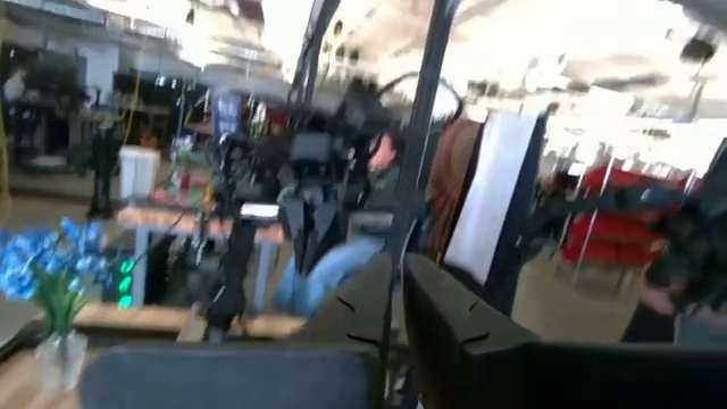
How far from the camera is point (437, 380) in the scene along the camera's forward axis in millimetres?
72

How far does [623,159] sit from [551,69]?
1.315m

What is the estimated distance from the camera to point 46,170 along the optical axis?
4556mm

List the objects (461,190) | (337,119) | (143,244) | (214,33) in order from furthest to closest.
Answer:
(214,33), (461,190), (143,244), (337,119)

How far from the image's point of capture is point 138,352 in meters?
0.035

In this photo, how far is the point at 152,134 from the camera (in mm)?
4578

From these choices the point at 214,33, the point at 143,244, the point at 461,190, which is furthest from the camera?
the point at 214,33

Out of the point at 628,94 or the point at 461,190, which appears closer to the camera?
the point at 461,190

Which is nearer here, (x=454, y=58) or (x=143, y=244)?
(x=143, y=244)

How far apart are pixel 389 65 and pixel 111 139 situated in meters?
3.400

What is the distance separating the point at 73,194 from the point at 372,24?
157.25 inches

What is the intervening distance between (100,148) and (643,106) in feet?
20.182

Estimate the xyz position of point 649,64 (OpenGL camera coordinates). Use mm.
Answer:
(2816, 1425, -3614)

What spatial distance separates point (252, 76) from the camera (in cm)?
453.0

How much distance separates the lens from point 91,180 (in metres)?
4.608

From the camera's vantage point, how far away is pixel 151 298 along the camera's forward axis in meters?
2.022

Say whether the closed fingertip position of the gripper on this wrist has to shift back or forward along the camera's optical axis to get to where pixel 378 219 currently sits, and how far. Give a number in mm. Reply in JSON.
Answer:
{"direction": "forward", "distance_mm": 326}

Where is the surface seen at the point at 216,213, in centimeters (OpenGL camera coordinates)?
(-75.8, -2.8, -186.1)

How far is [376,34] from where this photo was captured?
4290 millimetres

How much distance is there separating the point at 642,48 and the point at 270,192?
4359 mm

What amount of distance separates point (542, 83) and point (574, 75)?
1.060 ft

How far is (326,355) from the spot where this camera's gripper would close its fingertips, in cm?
7.5

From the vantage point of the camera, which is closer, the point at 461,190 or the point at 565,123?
the point at 461,190

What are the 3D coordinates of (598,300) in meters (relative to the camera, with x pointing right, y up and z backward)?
(2.548, -1.020, -4.000)

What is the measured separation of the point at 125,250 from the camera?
2.107 m

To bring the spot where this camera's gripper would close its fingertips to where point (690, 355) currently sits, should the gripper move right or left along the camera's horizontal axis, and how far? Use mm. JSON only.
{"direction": "right", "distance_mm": 22}

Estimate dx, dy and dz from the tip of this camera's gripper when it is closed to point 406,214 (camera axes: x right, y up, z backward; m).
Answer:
(0.079, 0.004, -0.706)
